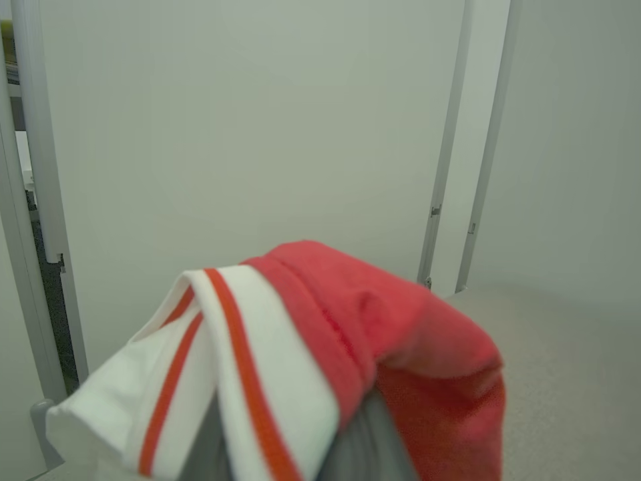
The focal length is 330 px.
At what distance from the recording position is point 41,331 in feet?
1.613

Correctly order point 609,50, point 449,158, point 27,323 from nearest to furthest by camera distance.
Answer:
point 27,323
point 609,50
point 449,158

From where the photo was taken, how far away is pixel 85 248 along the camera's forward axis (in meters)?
0.502

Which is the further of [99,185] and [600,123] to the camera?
[600,123]

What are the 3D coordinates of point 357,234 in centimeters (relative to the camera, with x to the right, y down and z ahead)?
(10.0, -1.6, 91.9)

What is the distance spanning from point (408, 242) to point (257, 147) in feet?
2.085

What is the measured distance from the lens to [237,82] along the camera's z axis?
581mm

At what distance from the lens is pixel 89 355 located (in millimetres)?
554

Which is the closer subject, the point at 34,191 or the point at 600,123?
the point at 34,191

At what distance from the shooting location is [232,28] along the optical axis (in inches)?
21.55

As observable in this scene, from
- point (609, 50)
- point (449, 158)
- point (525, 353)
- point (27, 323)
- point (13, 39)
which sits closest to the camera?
point (13, 39)

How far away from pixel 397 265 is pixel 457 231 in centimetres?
22.6

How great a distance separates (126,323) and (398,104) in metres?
0.817

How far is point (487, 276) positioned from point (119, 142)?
40.14 inches

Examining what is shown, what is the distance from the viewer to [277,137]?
2.192 ft

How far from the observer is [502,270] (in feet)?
3.225

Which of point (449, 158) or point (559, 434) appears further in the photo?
point (449, 158)

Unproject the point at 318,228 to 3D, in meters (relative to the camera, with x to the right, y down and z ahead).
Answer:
(-0.008, -0.030, 0.814)

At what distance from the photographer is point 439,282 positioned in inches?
46.48

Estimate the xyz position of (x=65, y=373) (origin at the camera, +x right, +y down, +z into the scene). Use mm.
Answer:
(-452, 237, 536)

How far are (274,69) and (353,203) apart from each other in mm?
385

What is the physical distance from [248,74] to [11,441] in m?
0.769

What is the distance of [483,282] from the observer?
3.405ft
